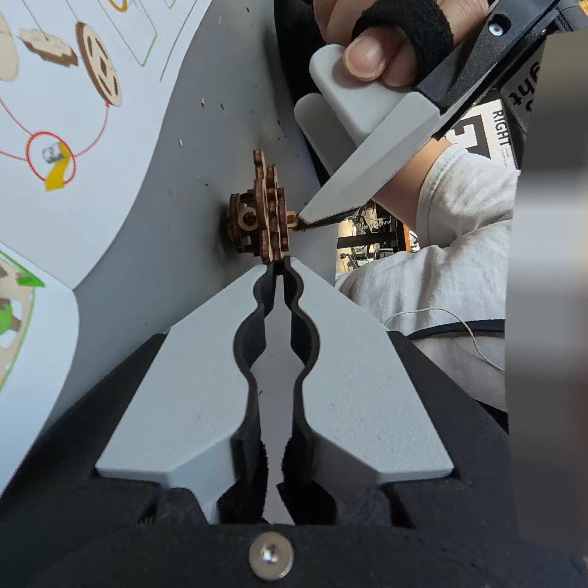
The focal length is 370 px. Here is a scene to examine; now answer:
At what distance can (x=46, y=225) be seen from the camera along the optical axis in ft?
0.241

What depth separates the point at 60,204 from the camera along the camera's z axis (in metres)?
0.076

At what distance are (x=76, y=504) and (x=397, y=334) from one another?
0.248ft

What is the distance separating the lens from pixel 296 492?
7.59 inches

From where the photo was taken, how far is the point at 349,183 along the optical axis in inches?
5.72

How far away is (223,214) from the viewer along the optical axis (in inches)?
5.97

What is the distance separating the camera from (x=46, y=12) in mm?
77

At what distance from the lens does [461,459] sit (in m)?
0.067

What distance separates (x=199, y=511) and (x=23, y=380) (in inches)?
1.37

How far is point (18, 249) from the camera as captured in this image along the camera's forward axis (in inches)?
2.70

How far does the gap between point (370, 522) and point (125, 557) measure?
3.5 centimetres

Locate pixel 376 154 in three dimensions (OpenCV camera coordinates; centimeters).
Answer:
(3.1, -5.3, 14.4)

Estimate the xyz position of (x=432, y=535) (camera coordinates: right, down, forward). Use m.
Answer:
(0.021, 0.036, 0.056)

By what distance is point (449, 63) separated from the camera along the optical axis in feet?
0.472

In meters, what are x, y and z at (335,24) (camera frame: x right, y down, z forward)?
(0.019, -0.128, 0.179)
